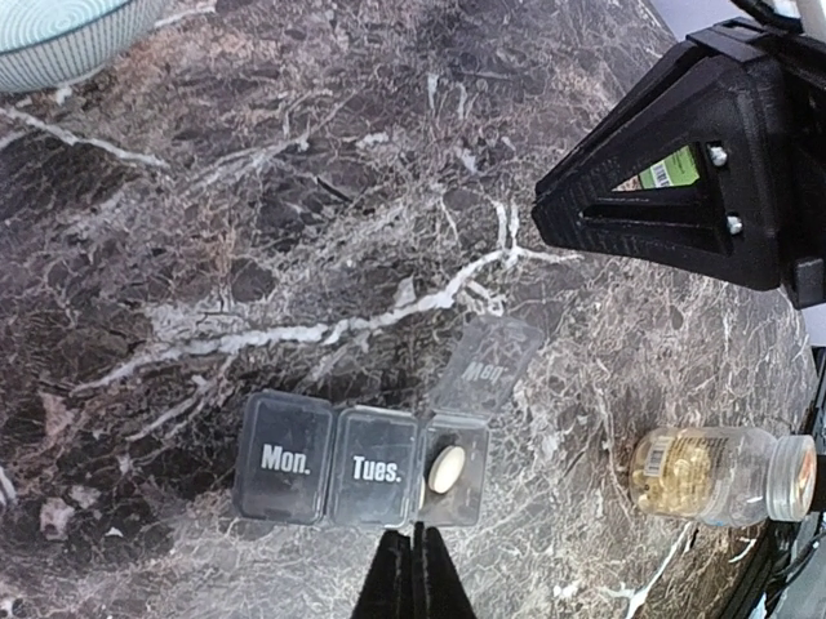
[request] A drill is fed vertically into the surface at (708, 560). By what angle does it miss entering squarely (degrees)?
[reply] 0
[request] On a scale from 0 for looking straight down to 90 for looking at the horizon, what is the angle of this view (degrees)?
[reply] 27
